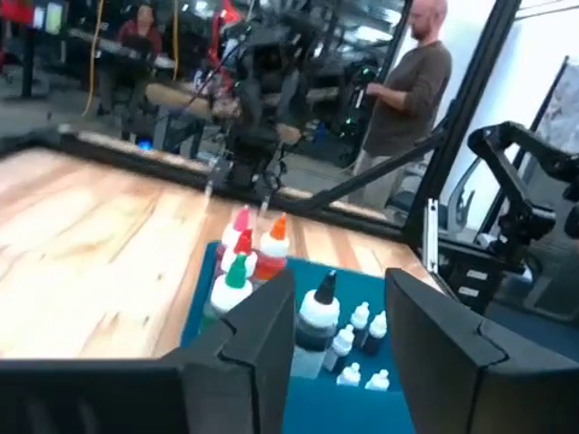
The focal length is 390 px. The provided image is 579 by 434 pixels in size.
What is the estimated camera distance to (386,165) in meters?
0.757

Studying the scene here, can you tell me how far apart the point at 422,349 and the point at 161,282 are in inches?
15.94

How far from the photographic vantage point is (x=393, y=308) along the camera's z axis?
0.093m

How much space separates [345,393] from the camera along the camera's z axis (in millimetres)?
262

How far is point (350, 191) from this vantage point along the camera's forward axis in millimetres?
775

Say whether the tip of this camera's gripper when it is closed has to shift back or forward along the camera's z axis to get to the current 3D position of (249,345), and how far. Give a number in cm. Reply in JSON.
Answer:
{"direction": "back", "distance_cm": 4.4}

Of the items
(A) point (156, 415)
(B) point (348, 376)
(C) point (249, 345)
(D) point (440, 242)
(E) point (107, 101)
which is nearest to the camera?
(A) point (156, 415)

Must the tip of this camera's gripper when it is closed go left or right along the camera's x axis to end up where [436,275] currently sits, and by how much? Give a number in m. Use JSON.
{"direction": "right", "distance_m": 0.258}

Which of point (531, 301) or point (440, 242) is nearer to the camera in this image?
point (440, 242)

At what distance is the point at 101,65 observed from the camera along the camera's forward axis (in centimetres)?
327.5

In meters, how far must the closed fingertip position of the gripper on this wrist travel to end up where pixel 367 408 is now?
0.197

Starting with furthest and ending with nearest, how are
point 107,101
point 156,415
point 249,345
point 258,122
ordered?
1. point 107,101
2. point 258,122
3. point 249,345
4. point 156,415

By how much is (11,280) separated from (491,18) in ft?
2.681

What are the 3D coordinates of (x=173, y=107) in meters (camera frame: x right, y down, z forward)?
(-0.585, -0.551, 2.004)

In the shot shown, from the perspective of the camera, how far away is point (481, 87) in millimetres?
716

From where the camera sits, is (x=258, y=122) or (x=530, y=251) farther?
(x=530, y=251)

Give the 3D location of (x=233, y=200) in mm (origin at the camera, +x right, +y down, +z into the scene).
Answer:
(-109, -32, 773)

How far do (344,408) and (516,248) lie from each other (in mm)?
758

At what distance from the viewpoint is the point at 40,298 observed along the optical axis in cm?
36.5

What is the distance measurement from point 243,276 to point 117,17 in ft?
11.684

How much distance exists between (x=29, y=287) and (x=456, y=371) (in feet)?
1.356

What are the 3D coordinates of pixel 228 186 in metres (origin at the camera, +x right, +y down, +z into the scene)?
(-0.118, -0.060, 0.774)

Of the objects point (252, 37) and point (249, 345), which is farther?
point (252, 37)

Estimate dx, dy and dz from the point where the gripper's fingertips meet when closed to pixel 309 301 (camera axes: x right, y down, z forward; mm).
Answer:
(0, 45, 189)

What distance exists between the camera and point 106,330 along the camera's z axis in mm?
349

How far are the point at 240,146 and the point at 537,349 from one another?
0.709 meters

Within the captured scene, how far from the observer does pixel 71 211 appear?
0.537 m
